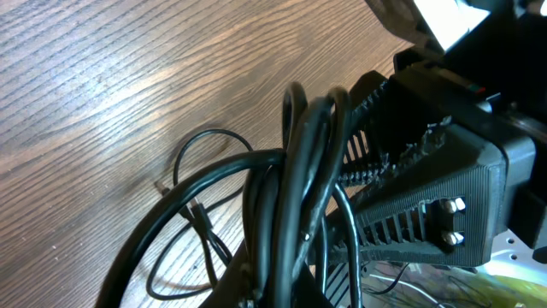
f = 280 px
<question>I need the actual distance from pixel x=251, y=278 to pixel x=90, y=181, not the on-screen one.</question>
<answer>roughly 253 millimetres</answer>
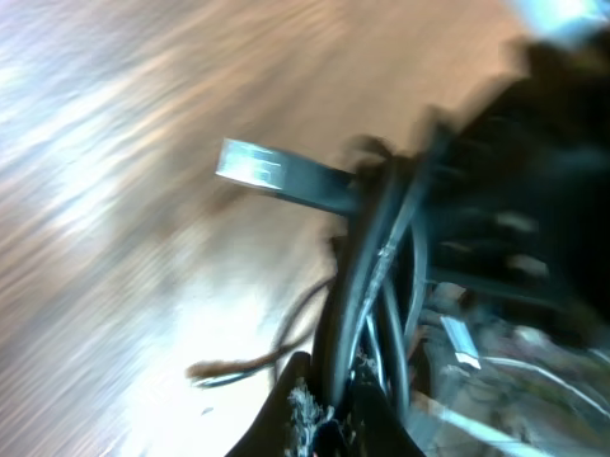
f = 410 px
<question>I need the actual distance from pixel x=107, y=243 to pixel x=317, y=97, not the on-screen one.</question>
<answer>roughly 184 millimetres</answer>
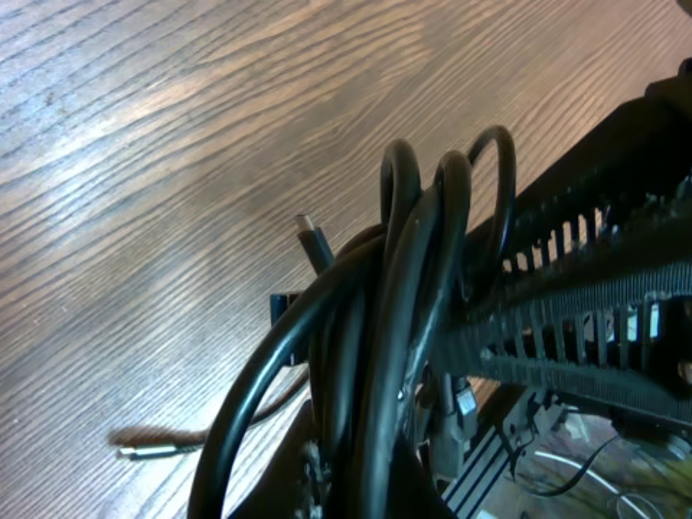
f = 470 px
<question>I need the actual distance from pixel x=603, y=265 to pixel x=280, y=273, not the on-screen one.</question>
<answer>roughly 224 millimetres</answer>
